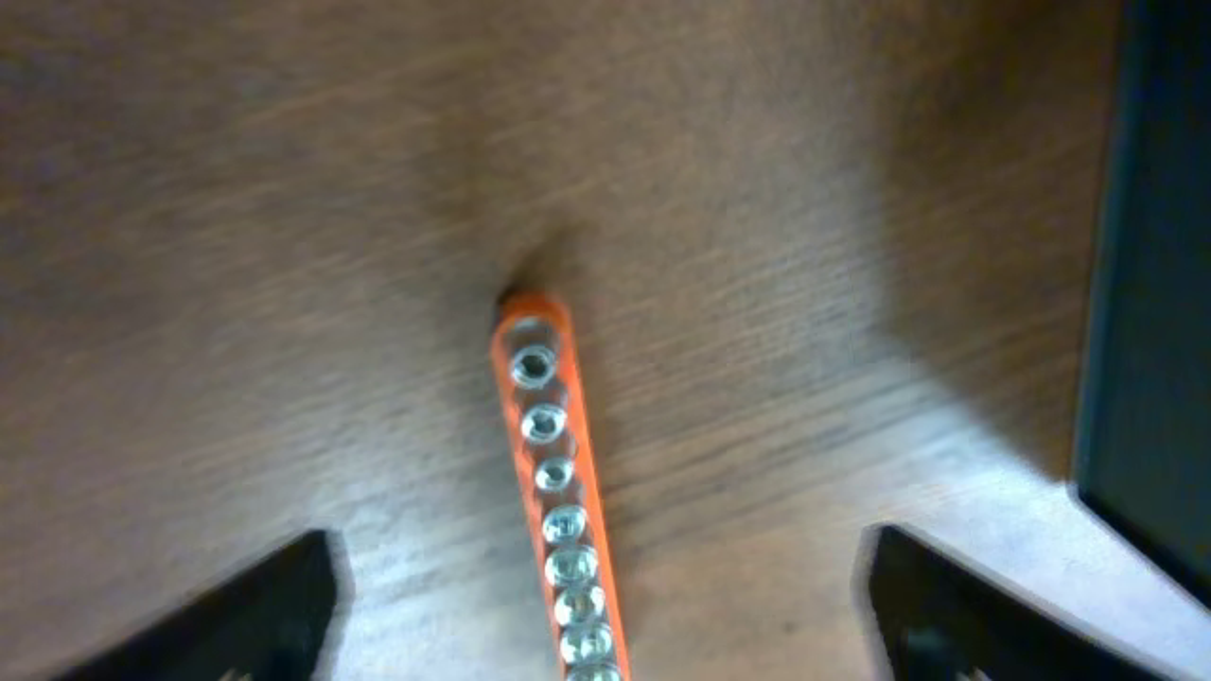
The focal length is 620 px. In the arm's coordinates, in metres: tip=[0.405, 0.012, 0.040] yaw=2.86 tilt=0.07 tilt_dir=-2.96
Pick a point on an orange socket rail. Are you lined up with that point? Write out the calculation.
Orange socket rail: pixel (536, 366)
Spot straight below the gripper: (590, 422)
Offset right in the image: about -0.011 m
Offset up in the image: about 0.017 m
Image right, in the arm's axes = (cos(yaw), sin(yaw)) = (cos(2.86), sin(2.86)) = (-0.961, 0.278)
Image up, in the arm's axes = (-sin(yaw), cos(yaw)) = (-0.278, -0.961)
Move = offset right * image right + offset up * image up = -0.011 * (-0.961, 0.278) + 0.017 * (-0.278, -0.961) = (0.006, -0.019) m
Target = tip + move = (0.405, 0.012) + (0.006, -0.019) = (0.411, -0.007) m
Length of the move = sqrt(0.006^2 + (-0.019)^2) = 0.01992 m
Lined up (within 0.02 m)? 0.01992 < 0.02, so yes
